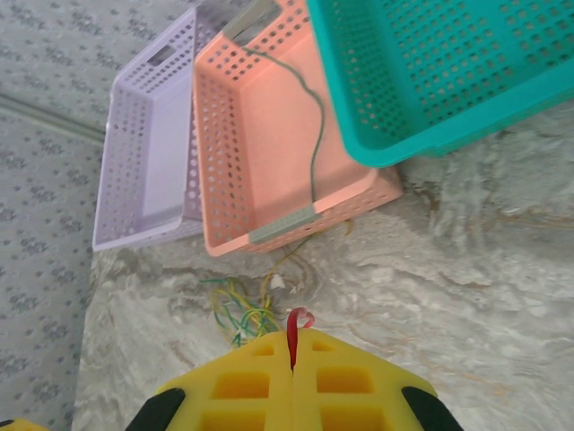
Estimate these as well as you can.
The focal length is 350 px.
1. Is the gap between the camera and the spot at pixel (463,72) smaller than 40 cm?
Yes
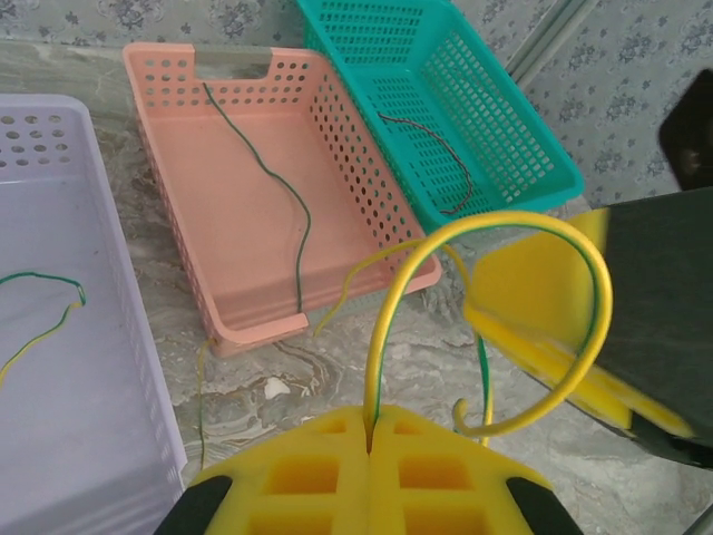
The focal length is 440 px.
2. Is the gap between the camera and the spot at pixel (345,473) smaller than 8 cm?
Yes
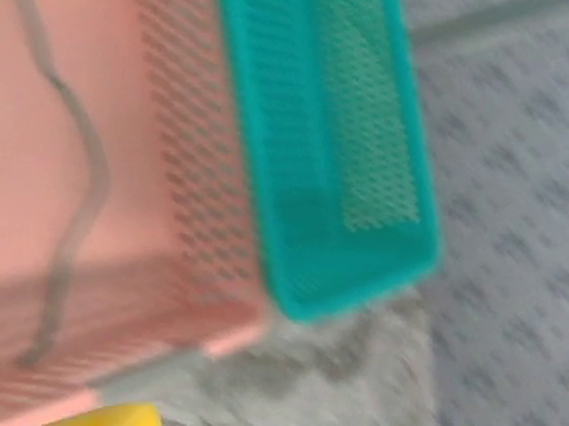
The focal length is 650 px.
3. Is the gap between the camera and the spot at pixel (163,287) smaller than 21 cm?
No
